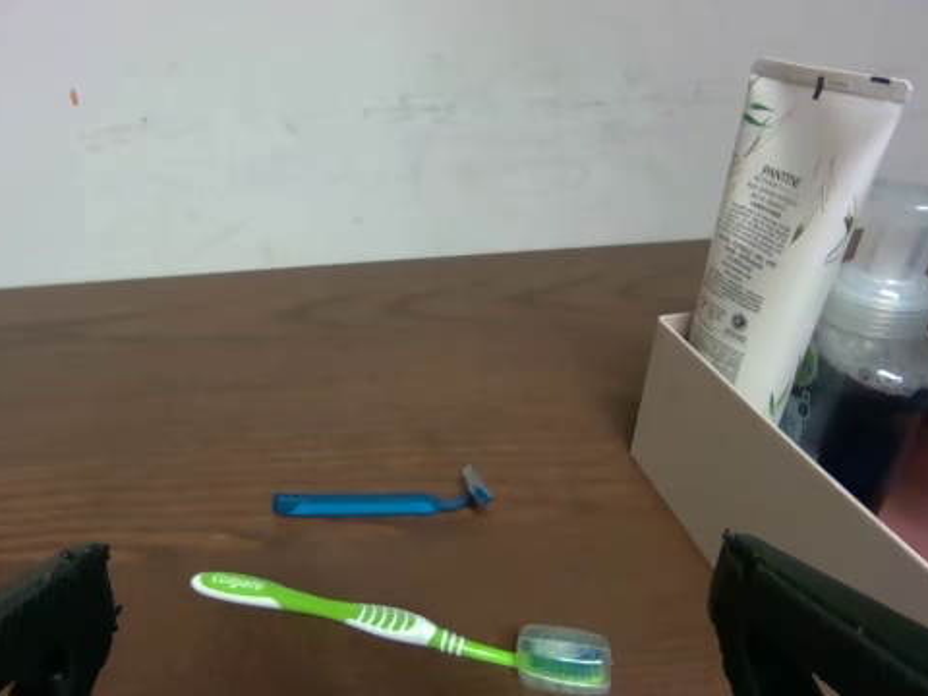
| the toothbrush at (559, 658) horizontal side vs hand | Right |
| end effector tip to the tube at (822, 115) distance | 25 cm |
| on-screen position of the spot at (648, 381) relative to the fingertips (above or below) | Above |
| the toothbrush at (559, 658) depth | 25 cm |
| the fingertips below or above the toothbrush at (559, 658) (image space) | Above |
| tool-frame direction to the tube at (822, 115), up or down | Up |
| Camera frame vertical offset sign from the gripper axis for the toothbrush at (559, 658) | Down |
